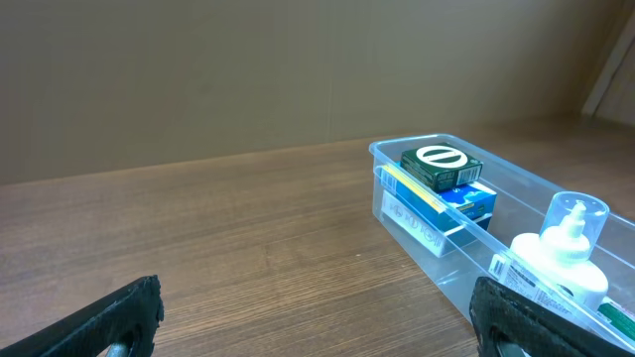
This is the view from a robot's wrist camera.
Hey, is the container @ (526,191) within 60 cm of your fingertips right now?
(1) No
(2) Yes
2

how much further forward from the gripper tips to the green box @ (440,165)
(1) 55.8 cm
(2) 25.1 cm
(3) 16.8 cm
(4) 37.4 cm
2

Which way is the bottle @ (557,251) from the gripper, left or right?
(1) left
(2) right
2

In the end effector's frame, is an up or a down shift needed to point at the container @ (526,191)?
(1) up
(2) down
2

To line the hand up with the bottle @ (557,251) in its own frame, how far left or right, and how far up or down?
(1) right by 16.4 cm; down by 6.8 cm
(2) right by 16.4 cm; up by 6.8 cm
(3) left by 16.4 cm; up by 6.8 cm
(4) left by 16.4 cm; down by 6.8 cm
1

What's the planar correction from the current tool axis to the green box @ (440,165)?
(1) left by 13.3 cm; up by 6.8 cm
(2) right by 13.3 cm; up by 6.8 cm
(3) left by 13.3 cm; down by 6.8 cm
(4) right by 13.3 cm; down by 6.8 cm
4

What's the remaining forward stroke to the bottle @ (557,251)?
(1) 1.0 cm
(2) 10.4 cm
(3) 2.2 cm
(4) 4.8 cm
2

